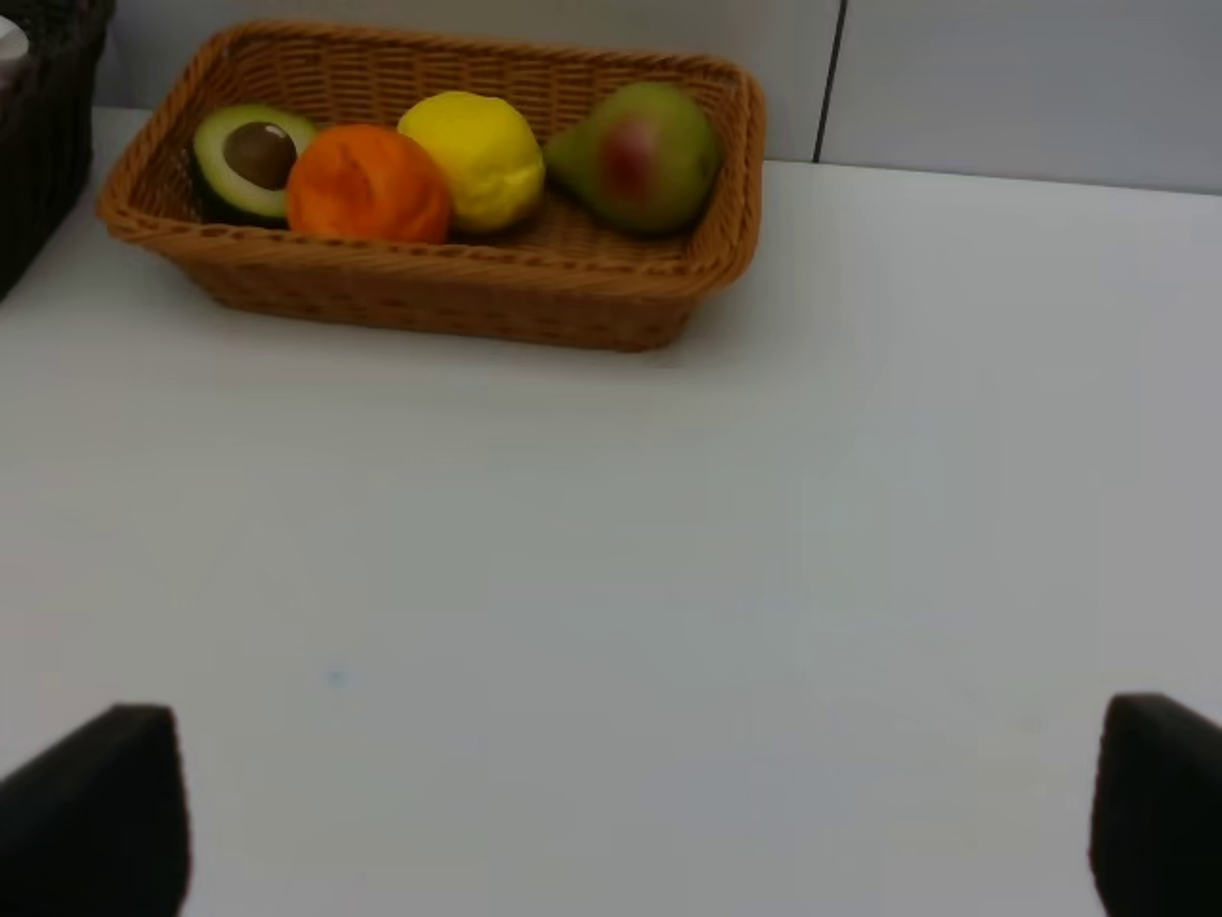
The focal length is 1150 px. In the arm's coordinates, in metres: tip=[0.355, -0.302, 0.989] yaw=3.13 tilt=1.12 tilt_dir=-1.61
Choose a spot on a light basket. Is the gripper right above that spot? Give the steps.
Light basket: pixel (442, 287)
Spot straight below the gripper: below the picture
Error right in the picture: about -0.063 m
Error up in the picture: about 0.329 m
Picture right, in the arm's axes = (cos(yaw), sin(yaw)) = (cos(3.13), sin(3.13)) = (-1.000, 0.012)
Picture up, in the arm's axes = (-sin(yaw), cos(yaw)) = (-0.012, -1.000)
Move = error right * picture right + error up * picture up = -0.063 * (-1.000, 0.012) + 0.329 * (-0.012, -1.000) = (0.059, -0.330) m
Goal = tip + move = (0.355, -0.302) + (0.059, -0.330) = (0.414, -0.632) m
Distance to move = sqrt(0.059^2 + (-0.330)^2) = 0.335 m
Lined up (within 0.02 m)? 0.335 >= 0.02, so no
